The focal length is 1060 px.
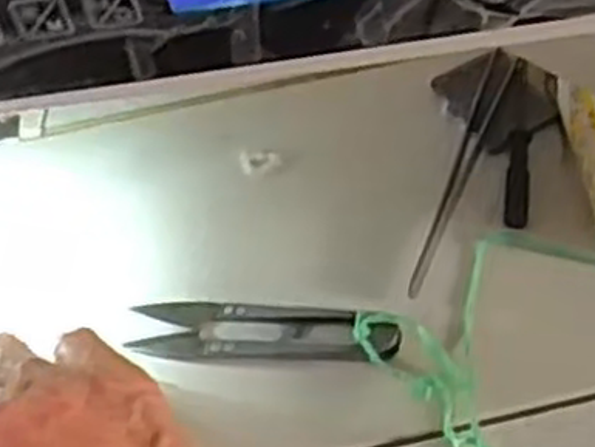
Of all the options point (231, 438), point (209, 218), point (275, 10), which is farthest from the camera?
point (209, 218)

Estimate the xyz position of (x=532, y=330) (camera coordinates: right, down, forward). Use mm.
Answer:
(81, 37, 364)

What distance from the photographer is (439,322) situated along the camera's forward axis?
0.373 m

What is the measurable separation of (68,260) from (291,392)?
11.0cm

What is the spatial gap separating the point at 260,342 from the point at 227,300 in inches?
0.99

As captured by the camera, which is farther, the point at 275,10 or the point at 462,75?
the point at 462,75

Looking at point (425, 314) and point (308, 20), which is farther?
point (425, 314)

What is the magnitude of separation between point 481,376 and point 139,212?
0.504ft

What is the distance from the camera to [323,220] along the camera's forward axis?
411mm

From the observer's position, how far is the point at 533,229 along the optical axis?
38.8cm

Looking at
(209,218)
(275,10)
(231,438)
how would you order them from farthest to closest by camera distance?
(209,218), (231,438), (275,10)

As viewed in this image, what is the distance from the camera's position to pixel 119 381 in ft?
1.089

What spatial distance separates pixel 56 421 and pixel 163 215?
4.95 inches

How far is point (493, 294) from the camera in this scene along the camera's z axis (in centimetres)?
37.5

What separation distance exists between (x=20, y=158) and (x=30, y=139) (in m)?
0.011

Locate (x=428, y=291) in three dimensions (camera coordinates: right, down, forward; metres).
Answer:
(0.047, 0.025, 0.383)

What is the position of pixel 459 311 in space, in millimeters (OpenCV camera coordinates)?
(58, 31, 375)

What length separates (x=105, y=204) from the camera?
435 millimetres

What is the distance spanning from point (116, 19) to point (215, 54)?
0.025m

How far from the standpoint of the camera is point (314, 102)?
17.43 inches

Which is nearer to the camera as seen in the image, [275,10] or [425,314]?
[275,10]

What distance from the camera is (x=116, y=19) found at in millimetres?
252

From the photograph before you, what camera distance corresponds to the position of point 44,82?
10.49 inches
